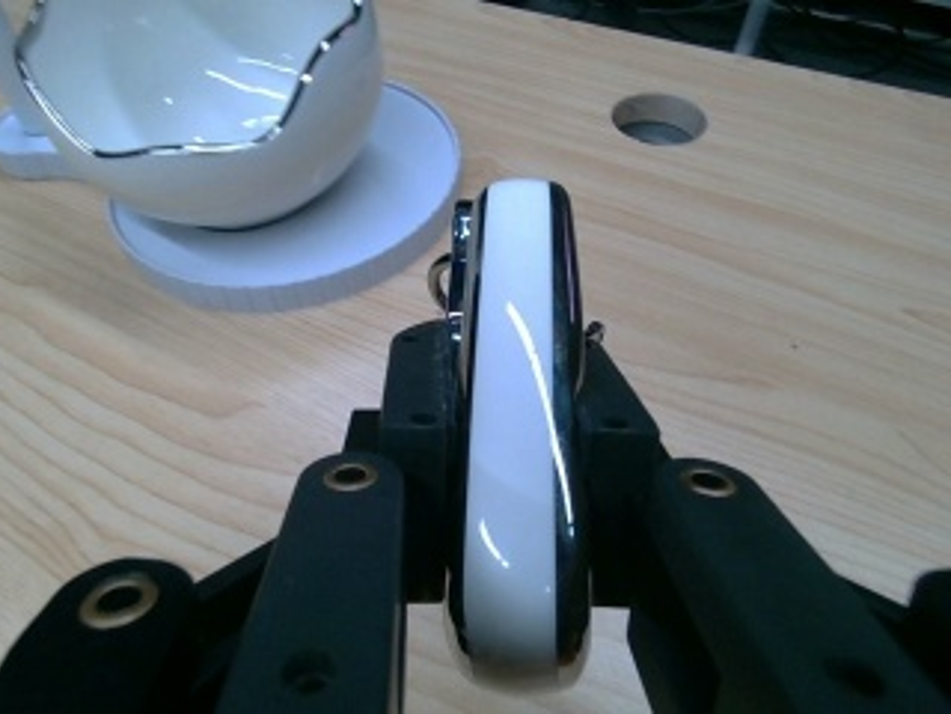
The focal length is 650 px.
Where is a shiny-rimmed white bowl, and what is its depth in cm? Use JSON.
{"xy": [206, 96], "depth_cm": 29.7}
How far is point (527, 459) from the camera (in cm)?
7.9
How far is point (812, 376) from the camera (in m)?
0.240
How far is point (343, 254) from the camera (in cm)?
27.0
